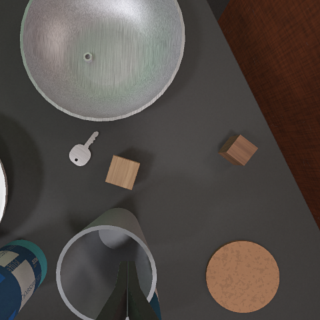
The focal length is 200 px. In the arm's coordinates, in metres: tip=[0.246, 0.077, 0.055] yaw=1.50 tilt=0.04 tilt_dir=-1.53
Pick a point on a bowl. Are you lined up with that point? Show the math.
Bowl: at (117, 46)
Spot straight below the gripper: (131, 227)
Gap right in the image ≈ -0.017 m
Gap up in the image ≈ 0.216 m
Image right, in the arm's axes = (cos(yaw), sin(yaw)) = (cos(1.50), sin(1.50)) = (0.071, 0.997)
Image up, in the arm's axes = (-sin(yaw), cos(yaw)) = (-0.997, 0.071)
Move = gap right × image right + gap up × image up = -0.017 × (0.071, 0.997) + 0.216 × (-0.997, 0.071) = (-0.217, -0.002) m
Goal = tip + move = (0.246, 0.077) + (-0.217, -0.002) = (0.029, 0.075) m
Distance to move = √((-0.217)² + (-0.002)²) = 0.217 m
Lined up (within 0.02 m)? 0.217 ≥ 0.02, so no
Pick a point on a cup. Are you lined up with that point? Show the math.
Cup: at (101, 263)
Spot straight below the gripper: (131, 227)
Gap right in the image ≈ -0.031 m
Gap up in the image ≈ -0.027 m
Image right, in the arm's axes = (cos(yaw), sin(yaw)) = (cos(1.50), sin(1.50)) = (0.071, 0.997)
Image up, in the arm's axes = (-sin(yaw), cos(yaw)) = (-0.997, 0.071)
Move = gap right × image right + gap up × image up = -0.031 × (0.071, 0.997) + (-0.027) × (-0.997, 0.071) = (0.025, -0.033) m
Goal = tip + move = (0.246, 0.077) + (0.025, -0.033) = (0.271, 0.044) m
Distance to move = √(0.025² + (-0.033)²) = 0.041 m
Lined up (within 0.02 m)? 0.041 ≥ 0.02, so no
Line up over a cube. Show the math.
Cube: at (122, 172)
Spot straight below the gripper: (131, 227)
Gap right in the image ≈ -0.009 m
Gap up in the image ≈ 0.068 m
Image right, in the arm's axes = (cos(yaw), sin(yaw)) = (cos(1.50), sin(1.50)) = (0.071, 0.997)
Image up, in the arm's axes = (-sin(yaw), cos(yaw)) = (-0.997, 0.071)
Move = gap right × image right + gap up × image up = -0.009 × (0.071, 0.997) + 0.068 × (-0.997, 0.071) = (-0.068, -0.004) m
Goal = tip + move = (0.246, 0.077) + (-0.068, -0.004) = (0.178, 0.073) m
Distance to move = √((-0.068)² + (-0.004)²) = 0.068 m
Lined up before moving (within 0.02 m)? 0.068 ≥ 0.02, so no
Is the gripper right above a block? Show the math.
Block: at (237, 150)
Spot straight below the gripper: (131, 227)
Gap right in the image ≈ 0.116 m
Gap up in the image ≈ 0.091 m
Image right, in the arm's axes = (cos(yaw), sin(yaw)) = (cos(1.50), sin(1.50)) = (0.071, 0.997)
Image up, in the arm's axes = (-sin(yaw), cos(yaw)) = (-0.997, 0.071)
Move = gap right × image right + gap up × image up = 0.116 × (0.071, 0.997) + 0.091 × (-0.997, 0.071) = (-0.082, 0.122) m
Goal = tip + move = (0.246, 0.077) + (-0.082, 0.122) = (0.164, 0.199) m
Distance to move = √((-0.082)² + 0.122²) = 0.147 m
Lined up (within 0.02 m)? 0.147 ≥ 0.02, so no
